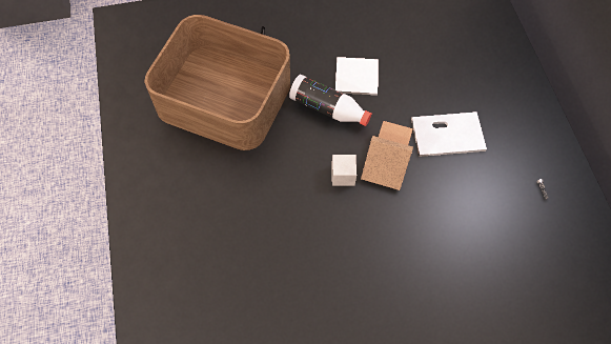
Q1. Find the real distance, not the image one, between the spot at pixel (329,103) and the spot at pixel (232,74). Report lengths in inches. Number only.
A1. 9.7

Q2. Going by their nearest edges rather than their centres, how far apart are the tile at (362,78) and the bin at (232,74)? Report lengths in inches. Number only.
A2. 4.0

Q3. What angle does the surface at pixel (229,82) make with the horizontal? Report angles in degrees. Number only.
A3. 0

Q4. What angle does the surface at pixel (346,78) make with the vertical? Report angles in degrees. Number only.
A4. 90

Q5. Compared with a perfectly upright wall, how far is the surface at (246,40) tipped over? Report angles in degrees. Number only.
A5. 0

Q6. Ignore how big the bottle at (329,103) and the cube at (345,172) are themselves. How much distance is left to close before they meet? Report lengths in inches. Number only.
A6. 3.4

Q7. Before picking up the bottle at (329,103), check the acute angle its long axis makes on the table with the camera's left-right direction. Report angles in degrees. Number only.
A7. 29

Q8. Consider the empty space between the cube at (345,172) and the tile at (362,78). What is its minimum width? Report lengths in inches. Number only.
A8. 7.2

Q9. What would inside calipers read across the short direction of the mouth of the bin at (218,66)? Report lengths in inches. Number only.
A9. 8.4

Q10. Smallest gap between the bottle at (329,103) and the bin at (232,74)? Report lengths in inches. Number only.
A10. 0.6

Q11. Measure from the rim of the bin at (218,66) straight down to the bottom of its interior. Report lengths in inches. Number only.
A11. 3.9

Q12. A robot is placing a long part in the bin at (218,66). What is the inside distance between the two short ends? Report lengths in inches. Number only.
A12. 9.7

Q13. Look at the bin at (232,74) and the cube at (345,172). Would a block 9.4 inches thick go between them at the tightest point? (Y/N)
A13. N

